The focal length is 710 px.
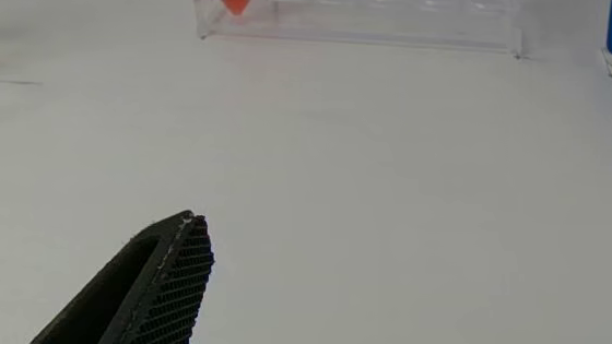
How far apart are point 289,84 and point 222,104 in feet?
0.158

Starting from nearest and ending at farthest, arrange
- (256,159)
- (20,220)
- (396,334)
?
(396,334)
(20,220)
(256,159)

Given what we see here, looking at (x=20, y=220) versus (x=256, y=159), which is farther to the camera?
(x=256, y=159)

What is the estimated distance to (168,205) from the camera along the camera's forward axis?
373mm

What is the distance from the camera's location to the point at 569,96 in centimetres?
46.0

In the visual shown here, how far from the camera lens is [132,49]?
53.5 cm

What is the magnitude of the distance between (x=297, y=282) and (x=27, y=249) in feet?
0.416

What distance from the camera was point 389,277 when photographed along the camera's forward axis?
0.318 m

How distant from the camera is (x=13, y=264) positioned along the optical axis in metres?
0.339

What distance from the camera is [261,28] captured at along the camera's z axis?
1.810 feet

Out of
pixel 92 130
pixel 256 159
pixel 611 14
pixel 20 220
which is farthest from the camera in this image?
pixel 611 14

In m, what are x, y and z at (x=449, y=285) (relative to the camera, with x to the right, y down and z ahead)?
(0.064, 0.051, 0.311)

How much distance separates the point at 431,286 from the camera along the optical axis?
312mm

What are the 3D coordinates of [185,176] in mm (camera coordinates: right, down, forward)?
(-62, 3, 394)

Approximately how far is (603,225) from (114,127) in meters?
0.282

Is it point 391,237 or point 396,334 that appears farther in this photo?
point 391,237

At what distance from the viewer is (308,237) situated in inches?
13.60

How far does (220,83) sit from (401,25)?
0.150 m

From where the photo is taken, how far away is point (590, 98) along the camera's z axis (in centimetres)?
45.7

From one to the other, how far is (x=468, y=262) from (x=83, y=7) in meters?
0.409

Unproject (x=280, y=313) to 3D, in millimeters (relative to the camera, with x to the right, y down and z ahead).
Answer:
(-10, 60, 303)

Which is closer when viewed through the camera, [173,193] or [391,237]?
[391,237]

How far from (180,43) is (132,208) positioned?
20.1 cm
